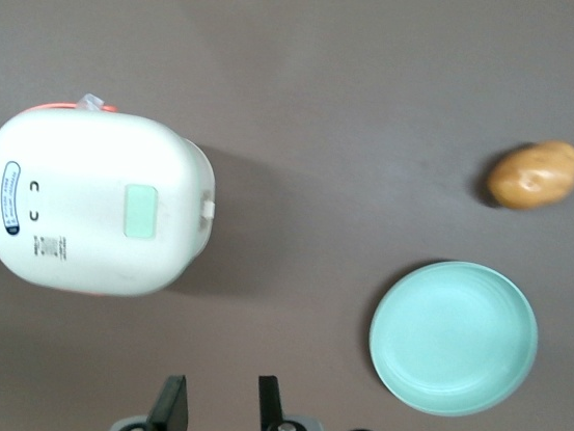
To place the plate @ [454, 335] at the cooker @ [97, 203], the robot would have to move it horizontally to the left in the image.
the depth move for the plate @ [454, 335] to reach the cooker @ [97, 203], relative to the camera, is closer
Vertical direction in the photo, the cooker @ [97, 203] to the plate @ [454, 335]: down.
